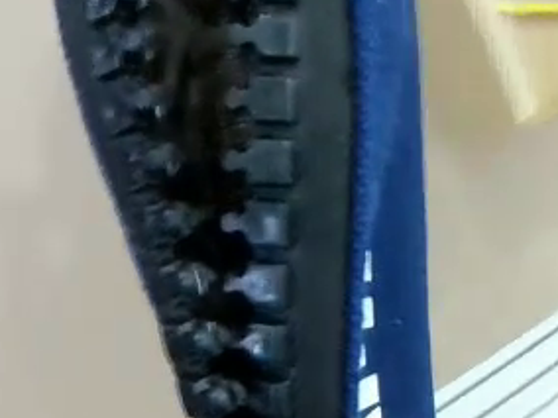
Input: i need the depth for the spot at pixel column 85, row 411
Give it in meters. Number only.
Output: 0.393
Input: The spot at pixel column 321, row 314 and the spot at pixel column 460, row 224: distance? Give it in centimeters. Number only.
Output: 39.2
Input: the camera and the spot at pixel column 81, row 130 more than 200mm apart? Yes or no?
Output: Yes
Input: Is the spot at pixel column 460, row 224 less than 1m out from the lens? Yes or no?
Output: Yes
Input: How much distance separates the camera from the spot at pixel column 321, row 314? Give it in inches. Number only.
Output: 3.4
